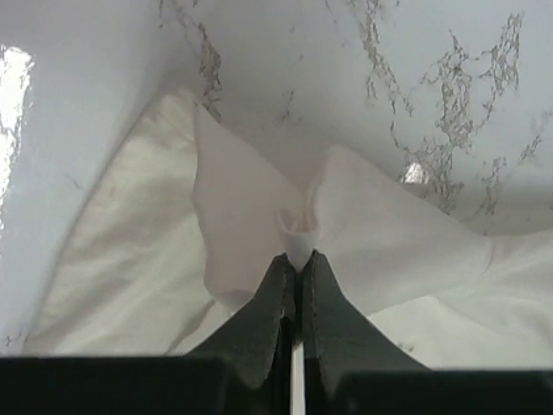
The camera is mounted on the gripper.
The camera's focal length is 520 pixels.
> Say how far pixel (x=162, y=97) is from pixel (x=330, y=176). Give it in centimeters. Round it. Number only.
11
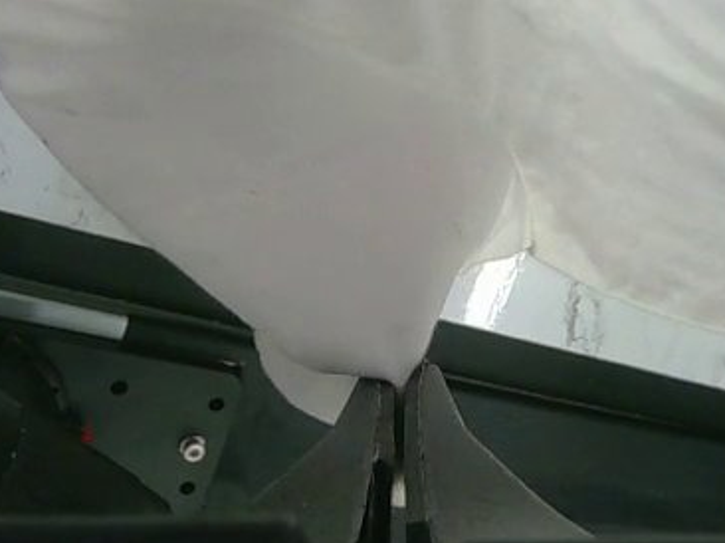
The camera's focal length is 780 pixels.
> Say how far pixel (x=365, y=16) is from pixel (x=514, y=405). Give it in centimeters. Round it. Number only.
21
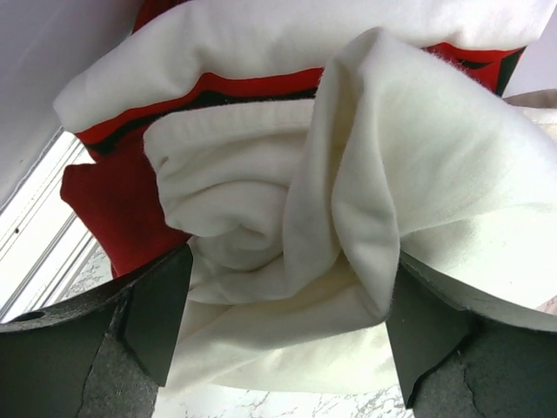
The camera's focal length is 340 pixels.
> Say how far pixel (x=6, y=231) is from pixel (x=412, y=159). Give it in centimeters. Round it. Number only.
25
